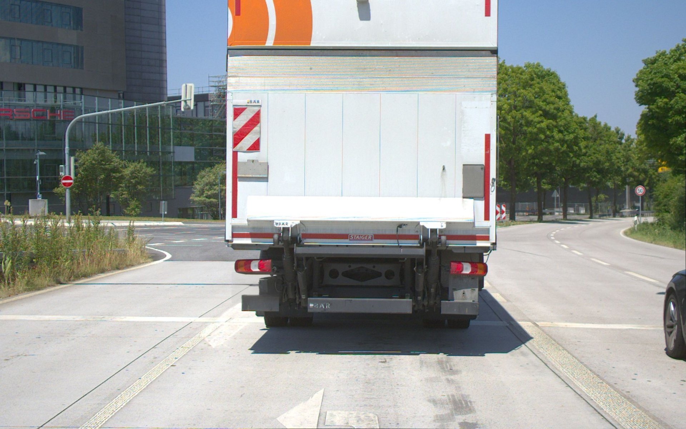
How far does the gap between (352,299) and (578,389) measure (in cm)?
265

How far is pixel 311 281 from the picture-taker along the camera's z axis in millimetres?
13445

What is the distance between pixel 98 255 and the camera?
937 inches

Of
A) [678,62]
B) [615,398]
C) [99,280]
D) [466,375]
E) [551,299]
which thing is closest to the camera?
[615,398]

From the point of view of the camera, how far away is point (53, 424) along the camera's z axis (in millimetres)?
8190

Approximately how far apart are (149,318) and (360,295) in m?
4.30

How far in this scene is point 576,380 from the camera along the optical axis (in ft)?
34.1

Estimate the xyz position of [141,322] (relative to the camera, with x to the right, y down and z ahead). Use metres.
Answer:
(-2.42, 1.36, 14.90)

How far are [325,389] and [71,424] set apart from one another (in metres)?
2.35

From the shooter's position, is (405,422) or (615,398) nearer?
(405,422)

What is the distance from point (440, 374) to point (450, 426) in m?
2.48

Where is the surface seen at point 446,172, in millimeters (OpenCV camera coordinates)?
(967, -339, 11232)

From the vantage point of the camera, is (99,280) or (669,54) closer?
(99,280)

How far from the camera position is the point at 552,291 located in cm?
2062

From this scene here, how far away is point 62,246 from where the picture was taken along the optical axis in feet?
69.9

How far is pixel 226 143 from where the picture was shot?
1122 cm

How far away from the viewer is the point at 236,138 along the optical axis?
35.9 feet

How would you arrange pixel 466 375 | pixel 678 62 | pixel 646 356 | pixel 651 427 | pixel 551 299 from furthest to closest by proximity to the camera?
pixel 678 62, pixel 551 299, pixel 646 356, pixel 466 375, pixel 651 427

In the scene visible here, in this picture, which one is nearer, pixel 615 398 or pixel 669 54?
pixel 615 398

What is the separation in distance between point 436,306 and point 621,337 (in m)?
3.21

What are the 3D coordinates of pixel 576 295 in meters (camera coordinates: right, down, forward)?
(3.82, 1.36, 19.80)

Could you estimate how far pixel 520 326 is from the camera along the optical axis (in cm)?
1480

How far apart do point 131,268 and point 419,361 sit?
580 inches
